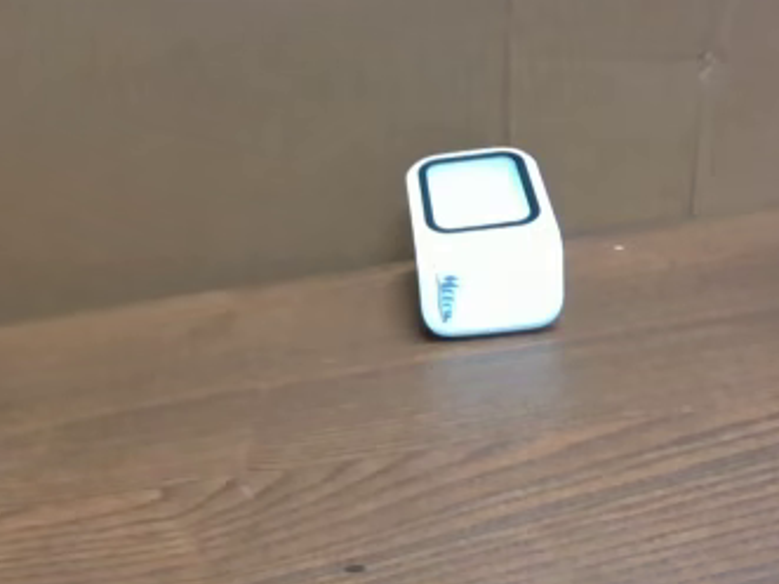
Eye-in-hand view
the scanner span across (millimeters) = 90
